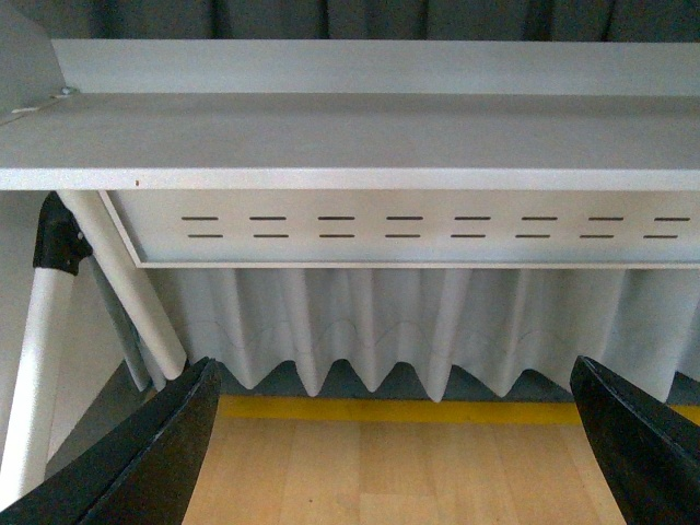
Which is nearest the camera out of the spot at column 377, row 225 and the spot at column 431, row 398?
the spot at column 377, row 225
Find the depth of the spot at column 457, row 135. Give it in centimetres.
roughly 44.0 cm
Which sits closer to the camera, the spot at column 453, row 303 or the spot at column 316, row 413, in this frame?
the spot at column 453, row 303
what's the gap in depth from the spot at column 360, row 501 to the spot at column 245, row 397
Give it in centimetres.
roughly 14.9 cm
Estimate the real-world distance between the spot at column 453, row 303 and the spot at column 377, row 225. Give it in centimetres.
roughly 19.0 cm
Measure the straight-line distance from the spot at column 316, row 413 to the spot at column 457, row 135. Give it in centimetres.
roughly 55.1 cm
